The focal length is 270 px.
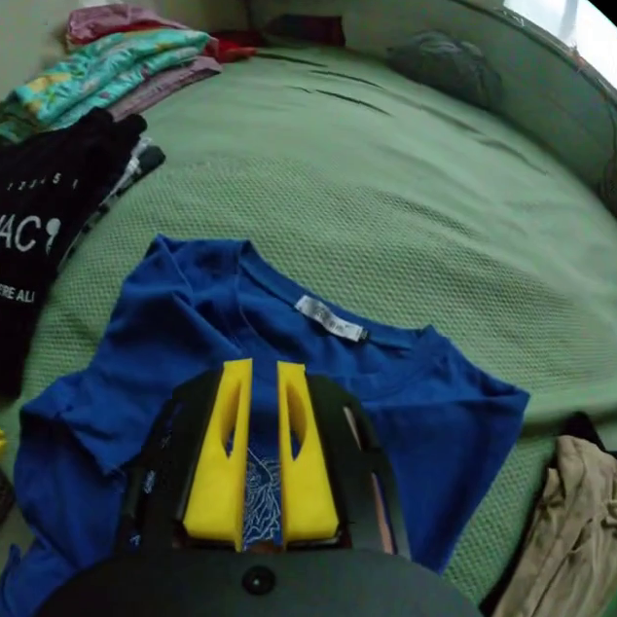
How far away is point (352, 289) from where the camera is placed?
31.8 cm

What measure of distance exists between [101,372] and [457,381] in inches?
14.93

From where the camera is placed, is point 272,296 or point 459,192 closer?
point 272,296

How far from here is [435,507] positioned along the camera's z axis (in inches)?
7.78

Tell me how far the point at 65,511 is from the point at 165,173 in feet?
1.66

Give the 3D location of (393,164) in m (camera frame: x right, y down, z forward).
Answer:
(0.155, -0.260, 0.460)

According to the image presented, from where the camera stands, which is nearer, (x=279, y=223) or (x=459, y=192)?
(x=279, y=223)

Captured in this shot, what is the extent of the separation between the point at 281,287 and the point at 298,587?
28.1cm

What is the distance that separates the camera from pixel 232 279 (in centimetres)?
29.8

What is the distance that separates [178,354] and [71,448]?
166mm

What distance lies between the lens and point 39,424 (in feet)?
0.65

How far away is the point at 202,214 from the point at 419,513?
43.0 cm

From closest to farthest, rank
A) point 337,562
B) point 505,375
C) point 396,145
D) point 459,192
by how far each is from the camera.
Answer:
point 337,562 → point 505,375 → point 459,192 → point 396,145

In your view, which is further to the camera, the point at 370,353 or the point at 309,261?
the point at 309,261

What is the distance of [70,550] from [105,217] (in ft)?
1.51

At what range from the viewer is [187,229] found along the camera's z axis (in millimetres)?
337

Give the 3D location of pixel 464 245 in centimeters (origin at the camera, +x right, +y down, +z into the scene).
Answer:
(22.7, -10.0, 37.1)

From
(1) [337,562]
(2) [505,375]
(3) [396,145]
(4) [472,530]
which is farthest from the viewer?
(3) [396,145]

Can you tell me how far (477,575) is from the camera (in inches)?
6.51

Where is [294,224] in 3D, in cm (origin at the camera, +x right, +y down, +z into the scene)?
(-1.6, -10.9, 35.2)

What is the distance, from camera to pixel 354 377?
255 mm

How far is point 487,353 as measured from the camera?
0.981 ft

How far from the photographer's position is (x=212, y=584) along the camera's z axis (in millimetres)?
31
